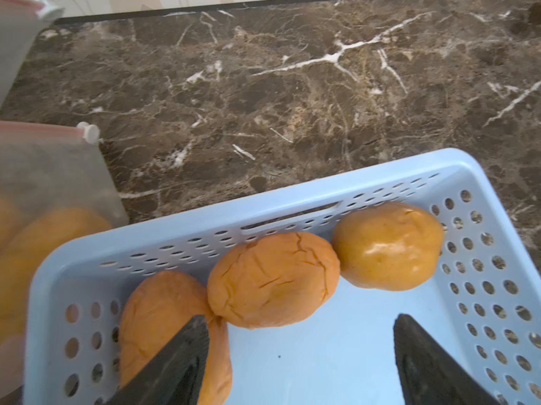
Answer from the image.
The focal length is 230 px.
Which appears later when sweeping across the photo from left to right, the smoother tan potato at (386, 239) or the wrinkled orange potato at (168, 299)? the smoother tan potato
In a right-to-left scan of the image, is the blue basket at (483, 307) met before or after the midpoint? before
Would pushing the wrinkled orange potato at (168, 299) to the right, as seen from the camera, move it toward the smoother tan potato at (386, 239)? yes
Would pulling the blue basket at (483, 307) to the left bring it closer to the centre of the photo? yes
